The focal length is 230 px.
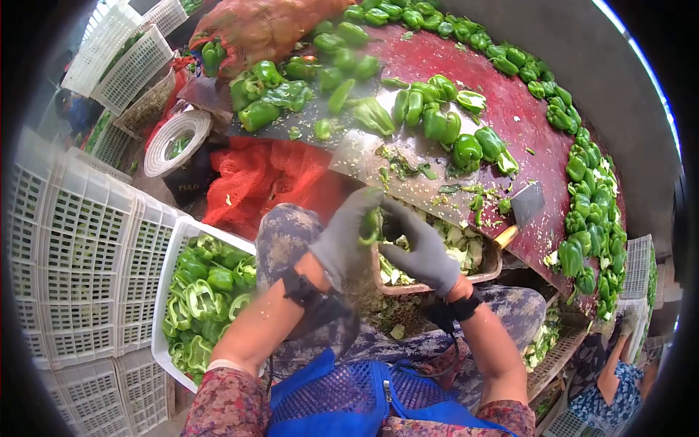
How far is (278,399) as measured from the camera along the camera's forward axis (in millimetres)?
275

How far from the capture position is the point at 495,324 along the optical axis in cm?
26.4

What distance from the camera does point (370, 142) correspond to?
1.737 ft

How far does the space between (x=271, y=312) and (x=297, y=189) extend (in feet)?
1.288

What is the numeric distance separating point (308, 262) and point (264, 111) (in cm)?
46.2

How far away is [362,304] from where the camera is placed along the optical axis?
2.386 ft

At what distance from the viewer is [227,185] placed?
24.74 inches

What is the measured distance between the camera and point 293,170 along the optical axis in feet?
1.991

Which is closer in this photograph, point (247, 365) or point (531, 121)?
point (247, 365)

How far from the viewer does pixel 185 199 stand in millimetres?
783

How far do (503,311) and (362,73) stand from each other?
2.259ft

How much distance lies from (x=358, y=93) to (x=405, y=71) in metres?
0.197

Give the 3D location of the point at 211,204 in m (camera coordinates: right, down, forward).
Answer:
(-0.461, -0.088, 0.652)

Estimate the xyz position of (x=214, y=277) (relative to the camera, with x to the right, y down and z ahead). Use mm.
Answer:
(-348, 121, 500)

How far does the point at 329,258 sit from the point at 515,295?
15.27 inches

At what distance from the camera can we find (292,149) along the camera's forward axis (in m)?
0.617

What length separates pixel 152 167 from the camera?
21.39 inches

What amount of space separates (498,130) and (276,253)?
2.298 ft

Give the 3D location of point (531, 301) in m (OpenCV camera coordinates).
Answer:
(0.364, 0.141, 0.316)
